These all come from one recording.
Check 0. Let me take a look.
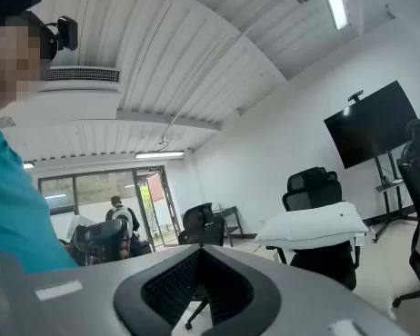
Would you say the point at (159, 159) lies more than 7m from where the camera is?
no
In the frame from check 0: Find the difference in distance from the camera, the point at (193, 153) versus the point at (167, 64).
2.72m
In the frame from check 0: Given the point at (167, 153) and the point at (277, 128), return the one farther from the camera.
the point at (167, 153)
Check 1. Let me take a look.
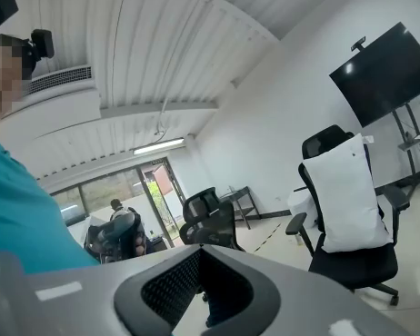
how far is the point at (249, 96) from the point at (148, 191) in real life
3.23m
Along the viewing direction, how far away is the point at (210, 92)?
2.64m
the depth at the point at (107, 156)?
2.84m
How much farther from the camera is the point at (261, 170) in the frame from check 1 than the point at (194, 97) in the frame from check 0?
0.35m
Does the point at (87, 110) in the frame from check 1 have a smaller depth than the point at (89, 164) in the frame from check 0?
yes
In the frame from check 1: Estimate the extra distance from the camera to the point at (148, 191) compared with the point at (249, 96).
1.04m
